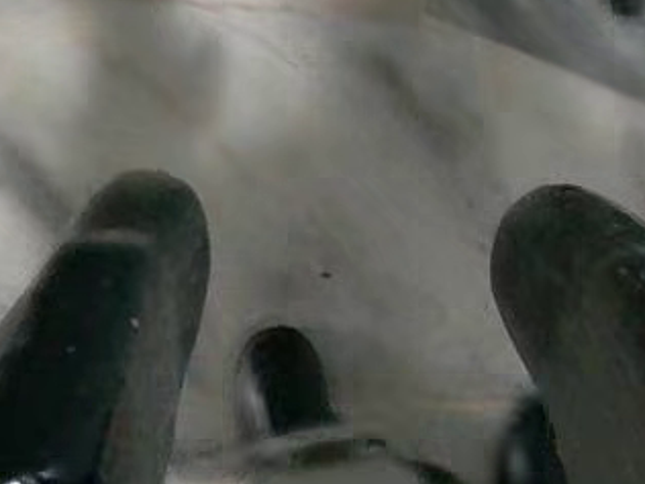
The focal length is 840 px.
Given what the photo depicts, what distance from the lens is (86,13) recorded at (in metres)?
0.653

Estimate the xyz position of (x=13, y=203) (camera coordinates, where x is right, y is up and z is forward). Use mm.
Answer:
(-238, 30, 637)

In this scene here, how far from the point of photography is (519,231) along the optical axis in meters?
0.099

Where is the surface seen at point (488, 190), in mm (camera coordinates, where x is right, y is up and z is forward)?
(138, 43, 694)

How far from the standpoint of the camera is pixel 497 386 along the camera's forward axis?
2.231 feet

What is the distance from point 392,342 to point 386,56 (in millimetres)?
234

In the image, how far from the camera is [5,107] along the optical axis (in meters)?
0.641

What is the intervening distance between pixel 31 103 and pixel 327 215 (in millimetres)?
251

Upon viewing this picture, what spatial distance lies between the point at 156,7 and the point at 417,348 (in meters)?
0.345

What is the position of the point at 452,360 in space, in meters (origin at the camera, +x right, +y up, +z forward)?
(0.102, -0.092, 0.675)

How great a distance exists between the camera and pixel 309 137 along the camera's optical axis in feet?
2.210

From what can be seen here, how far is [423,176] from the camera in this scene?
0.686m

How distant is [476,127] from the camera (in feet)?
2.288

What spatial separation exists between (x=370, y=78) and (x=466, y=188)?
121 mm

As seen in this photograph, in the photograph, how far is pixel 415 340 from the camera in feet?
2.205

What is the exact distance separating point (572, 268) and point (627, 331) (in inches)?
0.55

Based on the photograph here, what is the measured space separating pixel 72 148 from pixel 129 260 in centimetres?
60.5

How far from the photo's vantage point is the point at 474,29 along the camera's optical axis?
70.7 centimetres
